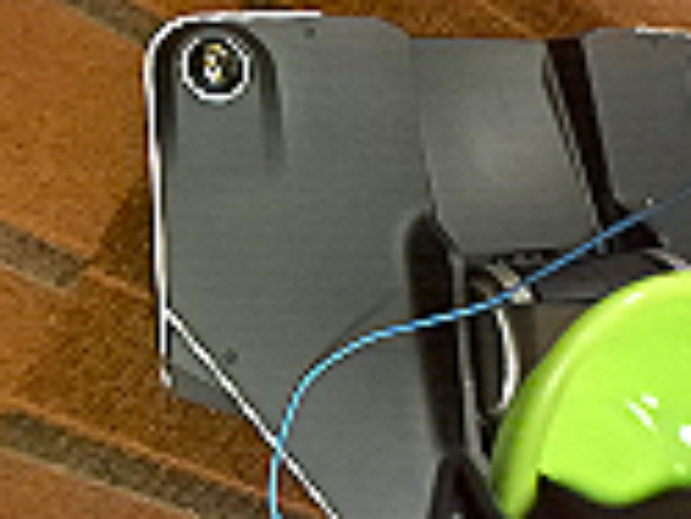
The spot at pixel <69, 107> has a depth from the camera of sixty-seven centimetres.
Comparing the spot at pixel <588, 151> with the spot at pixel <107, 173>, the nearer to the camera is the spot at pixel <588, 151>.
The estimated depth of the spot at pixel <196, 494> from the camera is sixty-eight centimetres.
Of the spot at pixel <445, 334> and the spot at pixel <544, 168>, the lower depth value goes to the spot at pixel <445, 334>.
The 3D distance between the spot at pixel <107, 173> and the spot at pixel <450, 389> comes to fifty-two centimetres.
